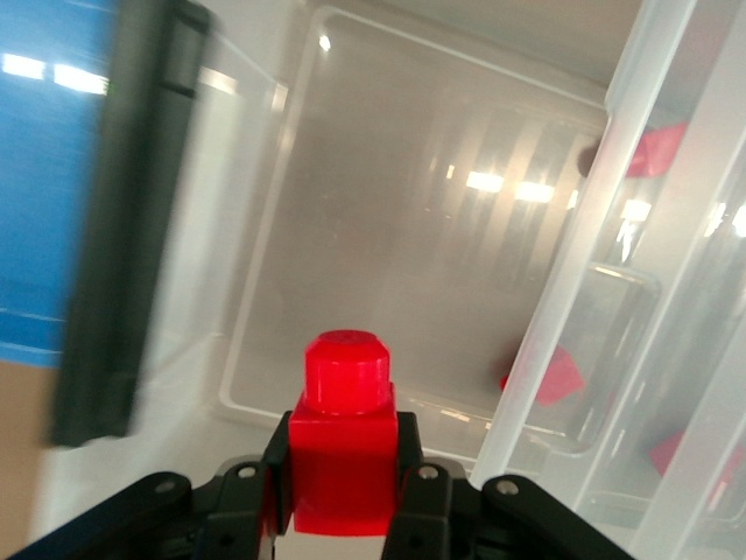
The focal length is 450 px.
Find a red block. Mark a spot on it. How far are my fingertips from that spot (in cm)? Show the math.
Where the fingertips would meet: at (348, 456), depth ~ 16.4 cm
Red block: at (343, 420), depth ~ 12.6 cm
Forward = object depth - fingertip depth = 12.6 - 16.4 = -3.8 cm
Right of the fingertips ~ 0.1 cm
Down from the fingertips ~ -2.5 cm
Straight-line distance = sqrt(forward**2 + right**2 + down**2) = sqrt((-3.8)**2 + 0.1**2 + (-2.5)**2) = 4.5 cm
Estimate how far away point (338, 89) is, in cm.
31.7
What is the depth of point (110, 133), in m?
0.15
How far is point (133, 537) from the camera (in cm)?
9.6
